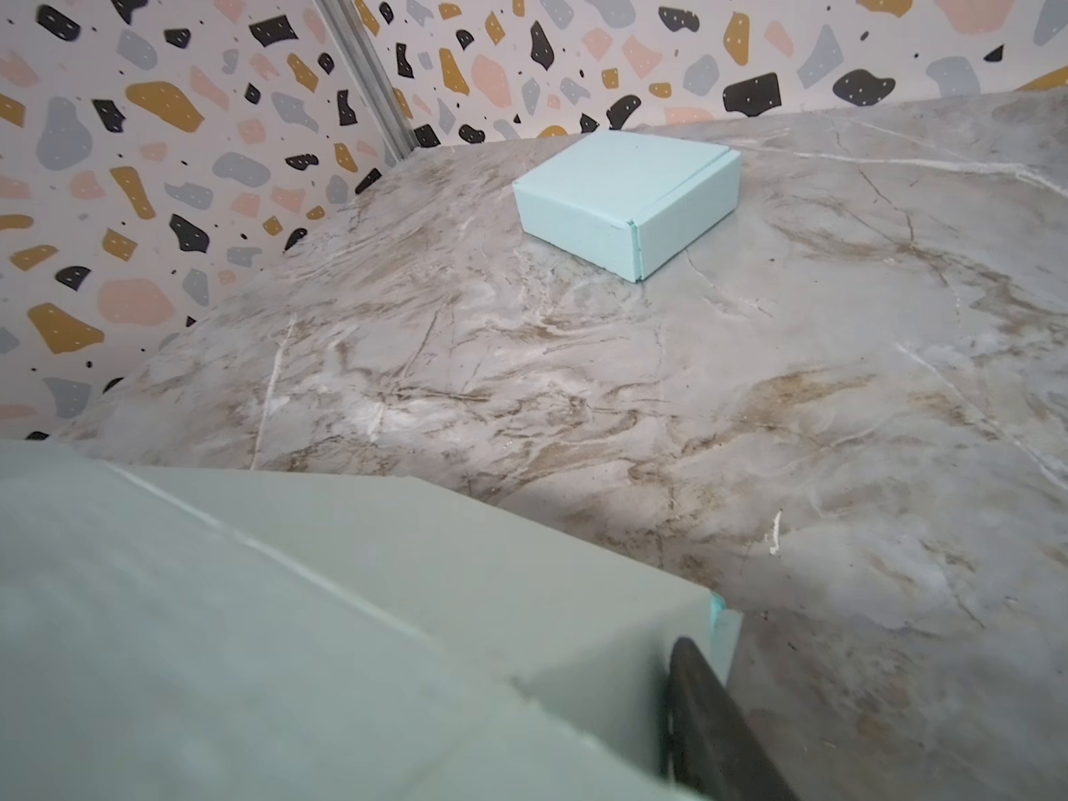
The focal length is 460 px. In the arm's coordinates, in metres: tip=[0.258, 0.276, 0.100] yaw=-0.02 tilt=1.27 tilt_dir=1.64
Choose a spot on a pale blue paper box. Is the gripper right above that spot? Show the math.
Pale blue paper box: pixel (627, 194)
Where the gripper would land: (654, 753)
Gap right in the picture ≈ 0.025 m, ignoring height (the point only appears left of the landing spot because of the viewpoint)
Gap up in the picture ≈ 0.290 m
Picture right, in the arm's axes = (cos(yaw), sin(yaw)) = (cos(-0.02), sin(-0.02)) = (1.000, -0.020)
Picture up, in the arm's axes = (-sin(yaw), cos(yaw)) = (0.020, 1.000)
Move = gap right × picture right + gap up × picture up = 0.025 × (1.000, -0.020) + 0.290 × (0.020, 1.000) = (0.031, 0.289) m
Target = tip + move = (0.258, 0.276) + (0.031, 0.289) = (0.289, 0.565) m
Distance to move = √(0.031² + 0.289²) = 0.291 m
Lined up (within 0.02 m)? 0.291 ≥ 0.02, so no
